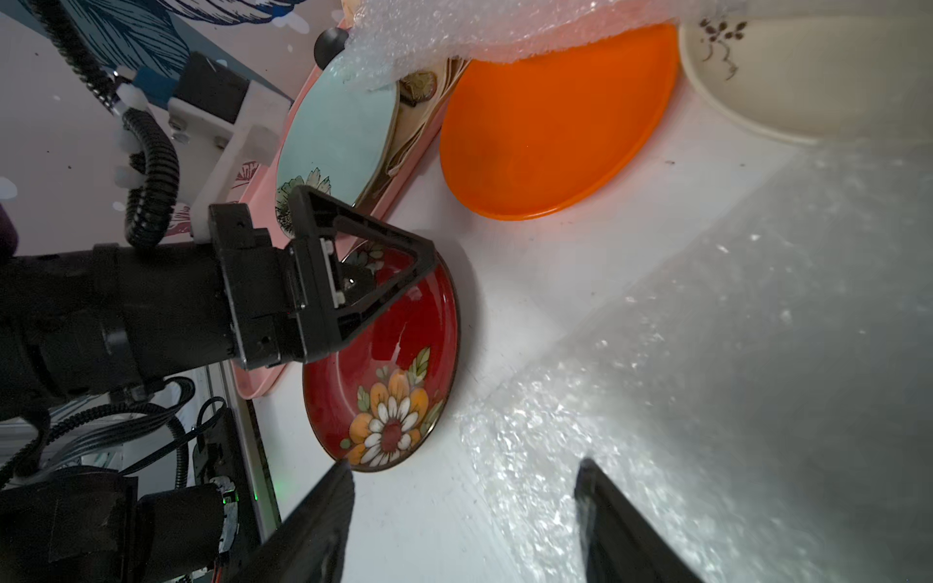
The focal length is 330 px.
what's the in-plane offset to the flat bubble wrap sheet at column 707, row 353 from the tool tip's line
Reply in plain English. -> You'd go 10.6 cm to the right and 0.0 cm up.
how far ahead along the gripper direction is the cream plate at column 783, row 76
Reply in plain English. -> About 10.9 cm along the axis.
How far across, left or right, is the cream plate at column 783, row 76 from the jaws? Reply in plain English. -> Looks like 14.2 cm to the right.
how much sideways and how much vertical for the gripper to target the orange plate at column 544, row 131
Reply in plain English. -> It needs 5.1 cm to the right and 7.8 cm up.
Which one, up or down in the camera frame, makes the tool point straight at the cream plate at column 783, row 76? Reply in plain English. -> Nudge it up.
